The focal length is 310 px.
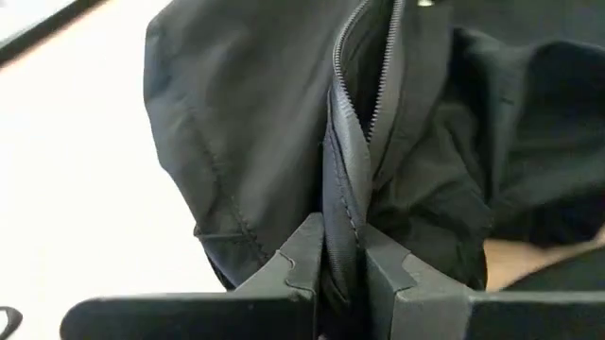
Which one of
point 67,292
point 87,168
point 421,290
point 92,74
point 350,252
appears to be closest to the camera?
point 421,290

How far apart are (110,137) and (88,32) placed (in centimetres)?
18.6

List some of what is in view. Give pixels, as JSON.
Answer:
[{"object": "zipper", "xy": [381, 93]}, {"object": "backpack", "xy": [245, 112]}]

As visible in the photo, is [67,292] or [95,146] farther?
[95,146]

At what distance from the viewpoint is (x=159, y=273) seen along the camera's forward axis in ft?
0.678

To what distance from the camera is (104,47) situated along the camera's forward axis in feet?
1.132

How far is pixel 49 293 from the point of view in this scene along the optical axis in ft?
0.690

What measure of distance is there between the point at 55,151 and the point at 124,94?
79mm

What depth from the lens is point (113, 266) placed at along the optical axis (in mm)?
214

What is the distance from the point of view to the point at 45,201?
250 mm

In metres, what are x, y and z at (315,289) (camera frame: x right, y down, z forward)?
(0.002, 0.023, 0.059)

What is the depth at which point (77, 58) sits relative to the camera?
1.121ft

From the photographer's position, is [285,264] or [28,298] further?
[28,298]

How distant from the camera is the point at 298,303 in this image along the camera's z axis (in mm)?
34

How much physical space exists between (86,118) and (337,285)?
31.5 centimetres

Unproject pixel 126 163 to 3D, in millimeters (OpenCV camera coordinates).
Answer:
(-150, -7, 256)

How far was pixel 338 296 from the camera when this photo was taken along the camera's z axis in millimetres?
79

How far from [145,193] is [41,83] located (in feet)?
0.700
